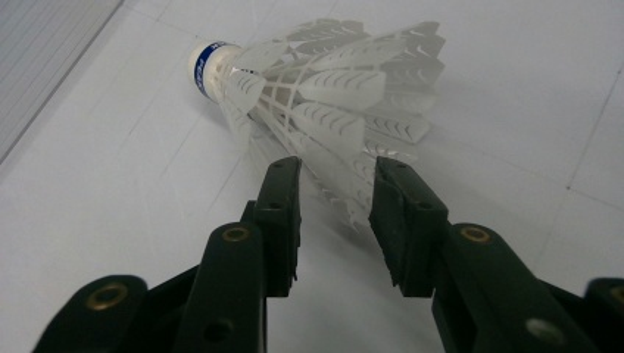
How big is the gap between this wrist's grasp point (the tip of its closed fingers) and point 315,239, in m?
0.025

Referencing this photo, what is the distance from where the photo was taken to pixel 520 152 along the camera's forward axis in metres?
0.122

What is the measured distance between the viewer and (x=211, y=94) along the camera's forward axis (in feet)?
0.417

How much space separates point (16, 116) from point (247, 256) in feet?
0.631

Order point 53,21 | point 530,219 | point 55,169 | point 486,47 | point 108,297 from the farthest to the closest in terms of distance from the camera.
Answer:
point 53,21 → point 55,169 → point 486,47 → point 530,219 → point 108,297

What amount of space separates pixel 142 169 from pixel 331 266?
0.101 meters

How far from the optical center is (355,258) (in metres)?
0.123

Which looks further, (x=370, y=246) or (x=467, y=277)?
(x=370, y=246)

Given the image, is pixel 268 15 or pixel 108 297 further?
pixel 268 15

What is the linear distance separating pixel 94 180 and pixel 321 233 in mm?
116

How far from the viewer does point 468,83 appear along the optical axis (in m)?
0.134

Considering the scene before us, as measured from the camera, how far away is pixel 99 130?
16.4 cm

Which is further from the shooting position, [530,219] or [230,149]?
[230,149]

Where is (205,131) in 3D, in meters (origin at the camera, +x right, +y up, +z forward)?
(-0.050, 0.021, 0.151)

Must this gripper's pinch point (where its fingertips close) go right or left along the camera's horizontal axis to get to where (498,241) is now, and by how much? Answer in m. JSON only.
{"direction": "right", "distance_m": 0.031}

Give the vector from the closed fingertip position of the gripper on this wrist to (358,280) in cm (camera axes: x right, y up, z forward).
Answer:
(0.9, -3.3, 0.8)

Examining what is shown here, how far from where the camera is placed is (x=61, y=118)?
0.170m

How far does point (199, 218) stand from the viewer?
5.52 inches

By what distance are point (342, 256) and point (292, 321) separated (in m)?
0.031

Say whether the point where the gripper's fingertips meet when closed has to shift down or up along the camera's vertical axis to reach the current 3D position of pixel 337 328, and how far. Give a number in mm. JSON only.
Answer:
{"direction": "down", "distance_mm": 50}

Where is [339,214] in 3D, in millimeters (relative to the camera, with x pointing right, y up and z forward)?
(10, -14, 118)

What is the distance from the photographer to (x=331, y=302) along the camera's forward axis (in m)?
0.121

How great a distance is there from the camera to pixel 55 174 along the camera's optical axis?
161 millimetres

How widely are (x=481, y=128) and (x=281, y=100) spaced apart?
0.272ft

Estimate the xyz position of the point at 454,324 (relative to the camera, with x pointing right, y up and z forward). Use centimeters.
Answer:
(2.8, -2.9, 6.2)

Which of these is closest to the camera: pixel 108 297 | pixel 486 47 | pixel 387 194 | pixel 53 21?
pixel 108 297

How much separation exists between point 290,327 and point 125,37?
17.6 centimetres
